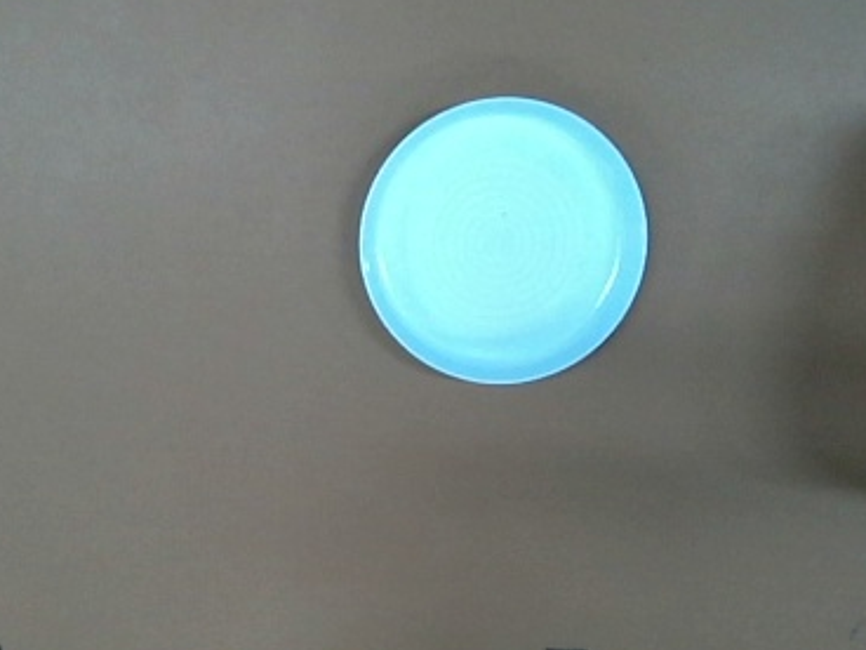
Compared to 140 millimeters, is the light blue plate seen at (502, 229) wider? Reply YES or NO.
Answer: YES
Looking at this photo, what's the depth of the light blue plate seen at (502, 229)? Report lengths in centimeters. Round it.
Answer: 60
